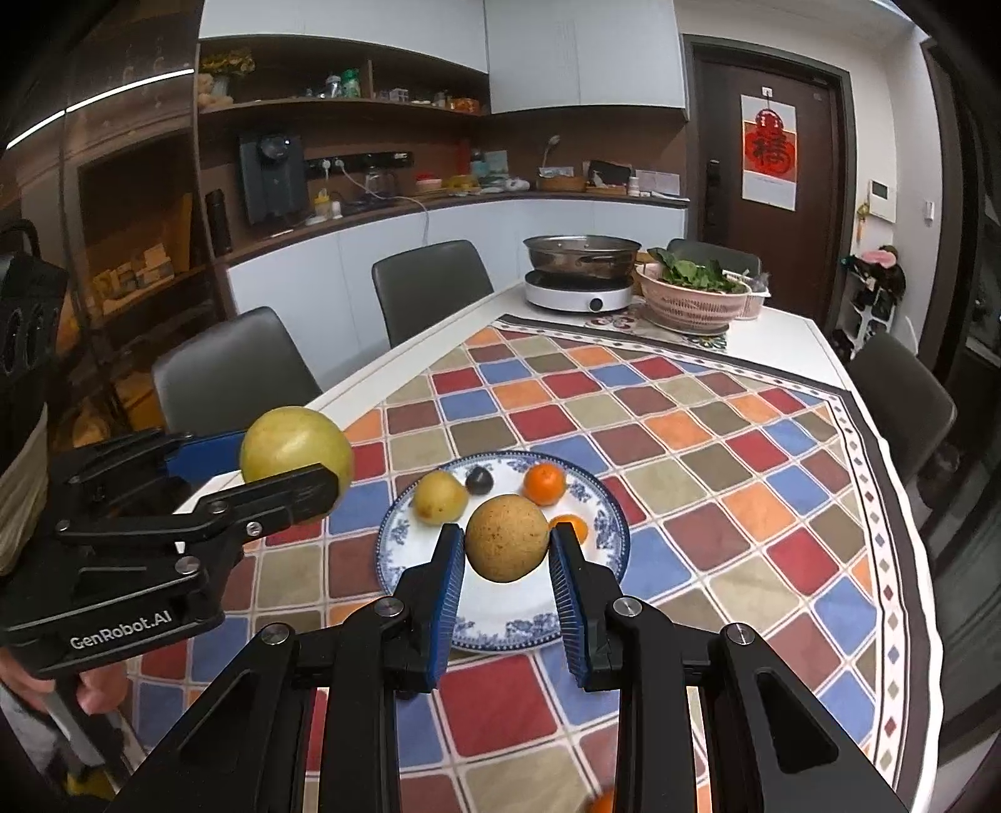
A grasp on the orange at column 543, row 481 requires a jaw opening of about 39 mm.
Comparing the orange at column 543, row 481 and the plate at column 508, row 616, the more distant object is the orange.
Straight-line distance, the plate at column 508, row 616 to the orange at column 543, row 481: 127 mm.
